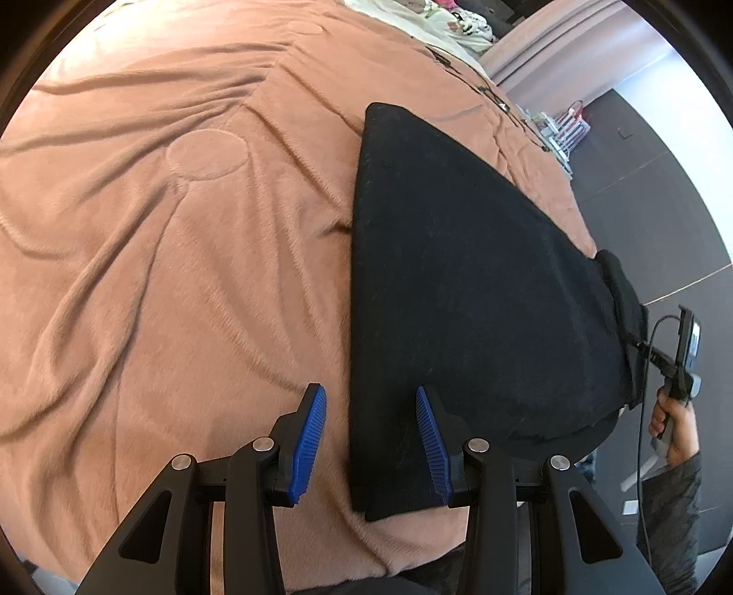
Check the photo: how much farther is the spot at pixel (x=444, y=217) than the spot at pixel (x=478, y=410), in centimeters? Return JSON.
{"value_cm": 4}
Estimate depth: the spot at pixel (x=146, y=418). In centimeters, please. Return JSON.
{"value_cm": 8}
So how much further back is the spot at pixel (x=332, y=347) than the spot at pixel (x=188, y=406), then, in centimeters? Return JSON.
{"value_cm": 4}
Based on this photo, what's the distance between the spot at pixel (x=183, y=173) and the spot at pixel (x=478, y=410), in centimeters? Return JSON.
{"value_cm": 20}
